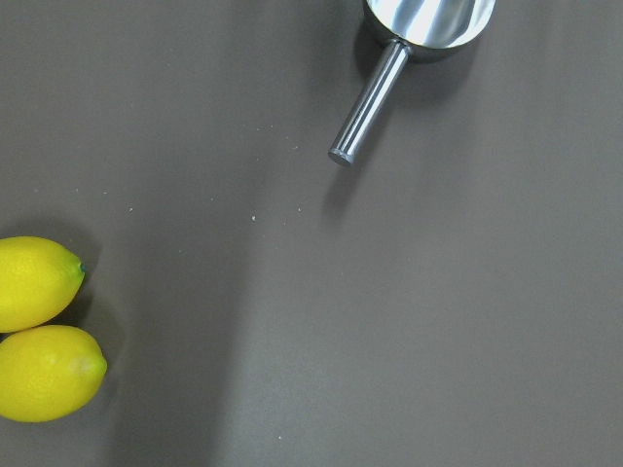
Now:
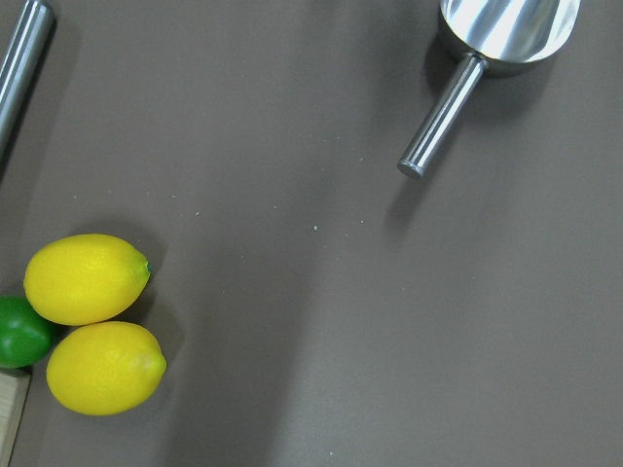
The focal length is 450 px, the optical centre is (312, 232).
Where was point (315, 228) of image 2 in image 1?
[253, 218]
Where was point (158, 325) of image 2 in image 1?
[97, 325]
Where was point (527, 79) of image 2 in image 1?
[451, 64]
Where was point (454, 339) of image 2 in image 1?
[392, 318]
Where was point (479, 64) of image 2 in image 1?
[403, 50]
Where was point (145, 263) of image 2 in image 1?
[78, 263]
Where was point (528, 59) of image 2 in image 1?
[450, 44]
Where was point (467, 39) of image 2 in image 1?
[391, 25]
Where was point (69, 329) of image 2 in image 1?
[2, 336]
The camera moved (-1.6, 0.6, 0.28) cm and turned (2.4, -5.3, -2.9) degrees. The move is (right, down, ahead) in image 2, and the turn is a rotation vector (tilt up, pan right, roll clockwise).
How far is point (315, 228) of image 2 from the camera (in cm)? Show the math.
In image 1: (253, 218)
Lens distortion: small
With the camera's turn undone = (253, 218) rotated by (-2.4, 5.3, 2.9) degrees = (295, 235)
Shift in x = 295 − 315 = -20 px
Pixels from centre = 295 − 312 = -17 px
Depth = (focal length × move right − pixels from centre × move ahead) / shift = (450 × (-1.6) − (-17) × 0.28) / (-20) = (-720 − (-4.76)) / (-20) = -715.24 / (-20) = 35.8 cm
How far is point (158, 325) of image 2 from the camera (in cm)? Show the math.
In image 1: (97, 325)
Lens distortion: small
With the camera's turn undone = (97, 325) rotated by (-2.4, 5.3, 2.9) degrees = (140, 331)
Shift in x = 140 − 158 = -18 px
Pixels from centre = 140 − 312 = -172 px
Depth = (focal length × move right − pixels from centre × move ahead) / shift = (450 × (-1.6) − (-172) × 0.28) / (-18) = (-720 − (-48.16)) / (-18) = -671.84 / (-18) = 37.3 cm
